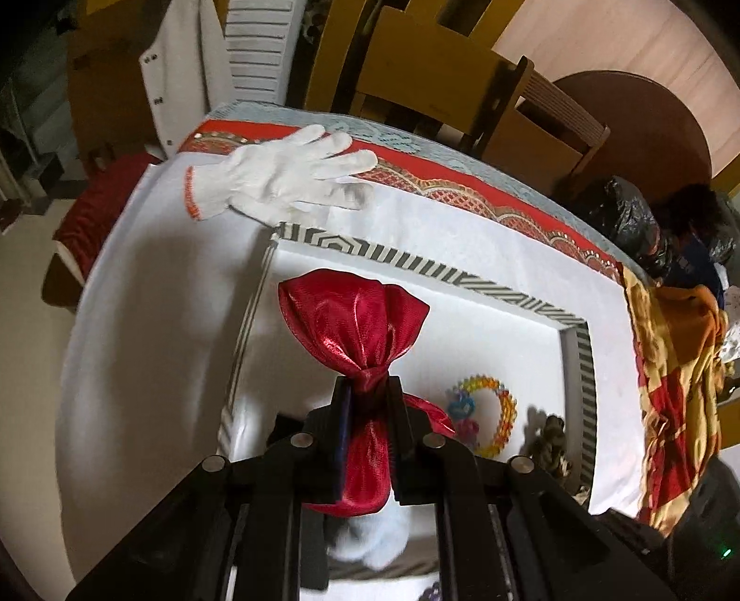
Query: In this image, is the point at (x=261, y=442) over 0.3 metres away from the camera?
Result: no
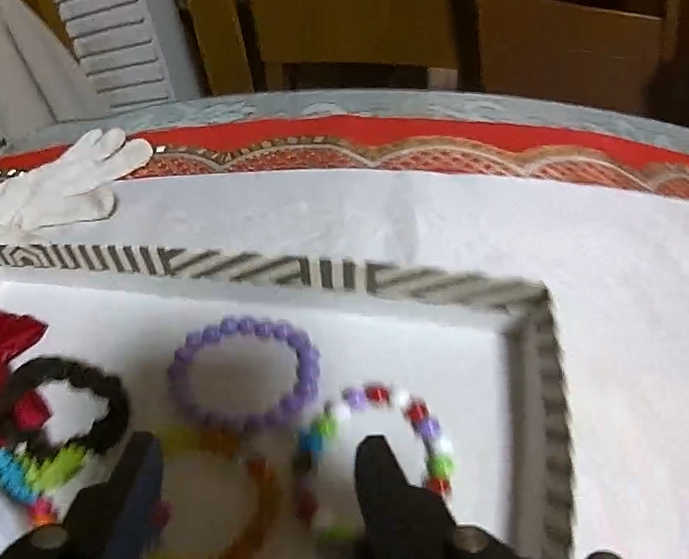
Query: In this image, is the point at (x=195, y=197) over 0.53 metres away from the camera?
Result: no
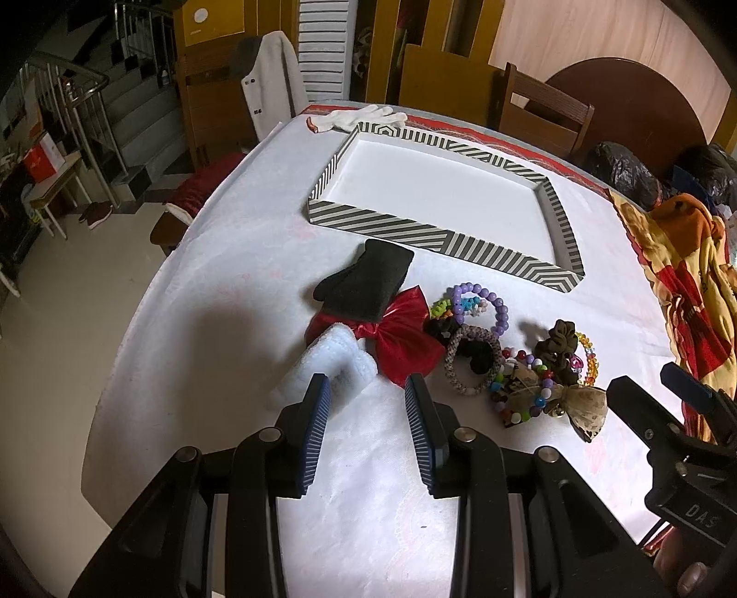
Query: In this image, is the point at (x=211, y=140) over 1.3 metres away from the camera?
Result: no
